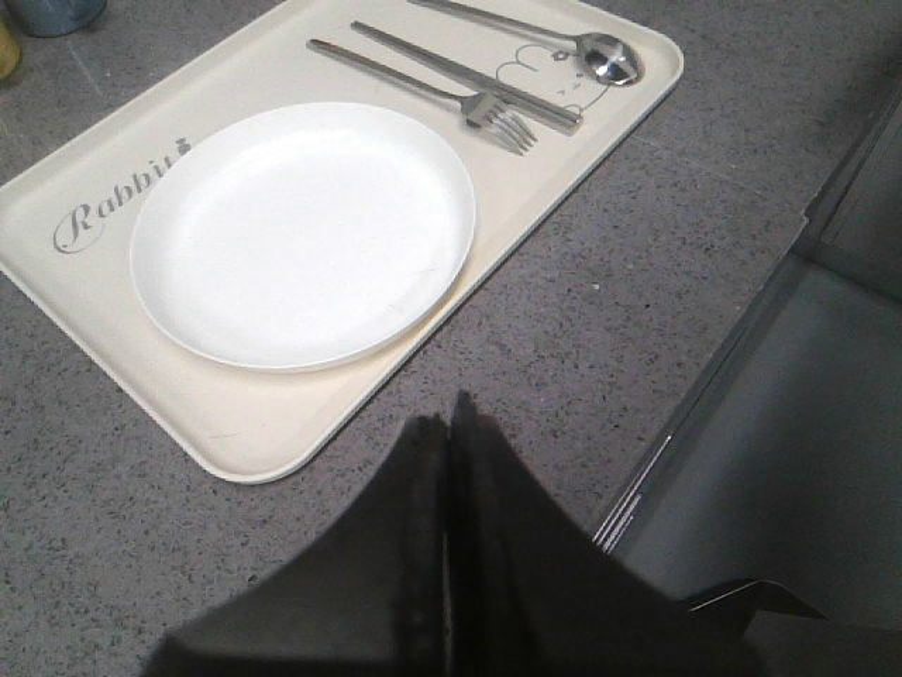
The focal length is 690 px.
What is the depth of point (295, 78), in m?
0.47
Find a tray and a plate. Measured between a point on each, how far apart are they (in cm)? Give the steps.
Tray: pixel (251, 426), depth ≈ 32.5 cm
Plate: pixel (307, 233), depth ≈ 38.7 cm
Gap in the image plane ≈ 9.8 cm
Depth gap = 38.7 - 32.5 = 6.2 cm
Distance = √(gap in the image plane² + depth gap²) = √(9.8² + 6.2²) = 11.6 cm
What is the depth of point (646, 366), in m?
0.33
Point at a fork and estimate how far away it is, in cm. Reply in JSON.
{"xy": [484, 112], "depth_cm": 42.5}
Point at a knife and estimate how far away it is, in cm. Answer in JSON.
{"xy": [555, 116], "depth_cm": 42.4}
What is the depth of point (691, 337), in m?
0.34
